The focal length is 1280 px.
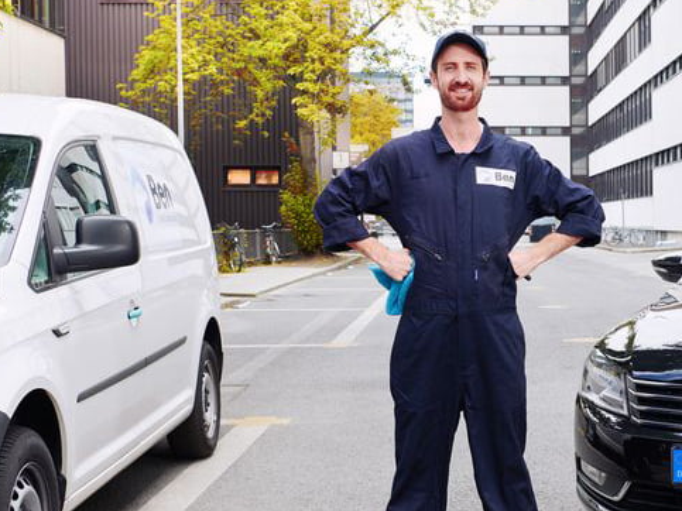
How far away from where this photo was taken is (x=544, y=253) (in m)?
4.08

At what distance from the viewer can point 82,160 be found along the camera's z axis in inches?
217

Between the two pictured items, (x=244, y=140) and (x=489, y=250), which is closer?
(x=489, y=250)

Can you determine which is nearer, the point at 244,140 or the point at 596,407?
the point at 596,407

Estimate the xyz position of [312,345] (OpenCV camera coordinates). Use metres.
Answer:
(-0.30, 0.97, 13.85)

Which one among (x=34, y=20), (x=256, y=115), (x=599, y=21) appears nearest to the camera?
(x=34, y=20)

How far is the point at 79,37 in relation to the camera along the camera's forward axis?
41.9m

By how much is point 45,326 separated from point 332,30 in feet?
108

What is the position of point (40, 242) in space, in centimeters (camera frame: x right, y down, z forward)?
(-108, -5, 475)

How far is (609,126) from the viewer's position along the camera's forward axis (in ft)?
231

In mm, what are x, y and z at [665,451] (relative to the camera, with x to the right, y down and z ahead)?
(1086, 655, 4201)

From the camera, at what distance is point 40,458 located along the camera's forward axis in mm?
4329

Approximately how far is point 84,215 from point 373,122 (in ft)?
177

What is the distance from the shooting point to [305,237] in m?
37.2

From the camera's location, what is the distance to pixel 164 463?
706 centimetres

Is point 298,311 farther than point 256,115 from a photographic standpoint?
No

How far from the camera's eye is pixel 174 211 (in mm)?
6864

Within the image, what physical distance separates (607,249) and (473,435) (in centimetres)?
5131

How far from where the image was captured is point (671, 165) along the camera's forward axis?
51143 millimetres

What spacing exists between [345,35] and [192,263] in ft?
100

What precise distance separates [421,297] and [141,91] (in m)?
35.5

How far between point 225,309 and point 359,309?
2236 mm

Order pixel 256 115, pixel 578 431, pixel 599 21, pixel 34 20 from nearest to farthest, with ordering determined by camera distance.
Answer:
1. pixel 578 431
2. pixel 34 20
3. pixel 256 115
4. pixel 599 21
